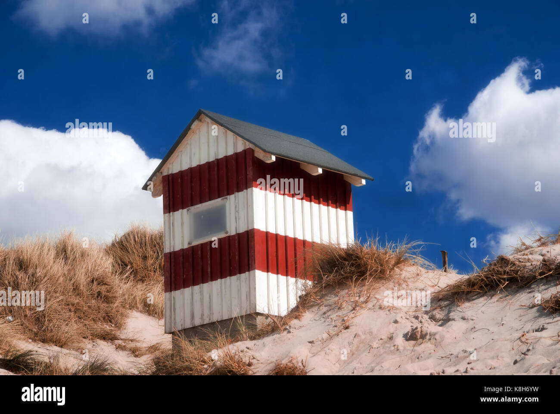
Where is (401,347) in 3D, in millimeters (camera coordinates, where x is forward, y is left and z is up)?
(8258, -1625, -1873)

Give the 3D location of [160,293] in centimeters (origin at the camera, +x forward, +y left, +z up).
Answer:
(1956, 377, -273)

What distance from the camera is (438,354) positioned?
25.5ft

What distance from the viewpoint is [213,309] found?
11781mm

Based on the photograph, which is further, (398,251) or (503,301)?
(398,251)

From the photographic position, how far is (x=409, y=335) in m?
8.40

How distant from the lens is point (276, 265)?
1164cm

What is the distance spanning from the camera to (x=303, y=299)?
1055 centimetres

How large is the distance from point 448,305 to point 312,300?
7.85 feet

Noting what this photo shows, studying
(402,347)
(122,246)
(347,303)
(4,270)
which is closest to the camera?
(402,347)

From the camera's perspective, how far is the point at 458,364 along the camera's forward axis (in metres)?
7.30

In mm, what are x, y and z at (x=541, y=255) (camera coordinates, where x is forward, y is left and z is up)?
(8922, -3770, -693)

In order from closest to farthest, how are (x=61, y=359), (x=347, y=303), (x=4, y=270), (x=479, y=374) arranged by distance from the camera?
(x=479, y=374) → (x=347, y=303) → (x=61, y=359) → (x=4, y=270)

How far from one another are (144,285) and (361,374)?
1298cm

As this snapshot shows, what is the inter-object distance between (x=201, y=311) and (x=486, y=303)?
5605 mm

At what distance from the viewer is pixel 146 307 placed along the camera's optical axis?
731 inches

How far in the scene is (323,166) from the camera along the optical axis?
41.3 feet

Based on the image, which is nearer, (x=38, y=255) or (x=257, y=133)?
(x=257, y=133)

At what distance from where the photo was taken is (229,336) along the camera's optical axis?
36.9ft

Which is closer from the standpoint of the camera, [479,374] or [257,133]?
[479,374]

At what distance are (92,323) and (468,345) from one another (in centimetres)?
1128
